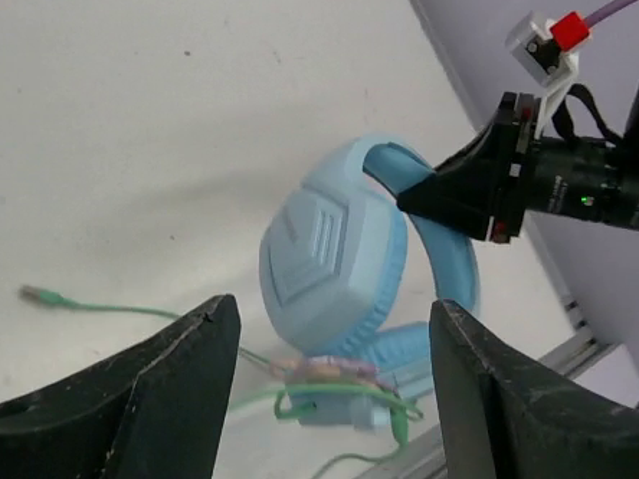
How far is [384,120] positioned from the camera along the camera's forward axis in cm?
75.4

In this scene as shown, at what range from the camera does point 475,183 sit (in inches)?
16.27

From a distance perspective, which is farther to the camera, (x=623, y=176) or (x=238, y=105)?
(x=238, y=105)

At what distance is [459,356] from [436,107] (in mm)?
764

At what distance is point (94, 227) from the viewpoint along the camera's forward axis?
1.660ft

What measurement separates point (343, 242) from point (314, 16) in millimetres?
516

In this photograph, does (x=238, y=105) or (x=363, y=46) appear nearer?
(x=238, y=105)

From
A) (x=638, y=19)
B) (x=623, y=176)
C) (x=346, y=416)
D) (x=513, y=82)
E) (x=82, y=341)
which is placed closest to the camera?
(x=346, y=416)

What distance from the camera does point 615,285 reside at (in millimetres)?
772

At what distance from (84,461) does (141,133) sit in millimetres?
529

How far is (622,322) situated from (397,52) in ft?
1.653

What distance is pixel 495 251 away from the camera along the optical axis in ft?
2.594

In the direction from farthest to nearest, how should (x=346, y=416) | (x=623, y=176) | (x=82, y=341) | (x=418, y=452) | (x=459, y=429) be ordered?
(x=418, y=452), (x=82, y=341), (x=623, y=176), (x=346, y=416), (x=459, y=429)

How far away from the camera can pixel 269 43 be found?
68.7 cm

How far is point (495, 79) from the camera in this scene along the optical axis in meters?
0.842

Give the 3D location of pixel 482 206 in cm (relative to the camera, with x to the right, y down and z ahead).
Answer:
(12.3, -2.5, 41.8)

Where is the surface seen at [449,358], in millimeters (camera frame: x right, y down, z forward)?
(27, 25, 115)

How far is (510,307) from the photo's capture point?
2.526 feet

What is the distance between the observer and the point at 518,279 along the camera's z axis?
799 millimetres

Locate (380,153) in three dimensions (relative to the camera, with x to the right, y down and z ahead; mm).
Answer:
(48, -67, 438)

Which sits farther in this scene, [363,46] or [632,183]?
[363,46]

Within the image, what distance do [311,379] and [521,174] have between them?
0.203 meters

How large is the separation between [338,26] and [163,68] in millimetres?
276
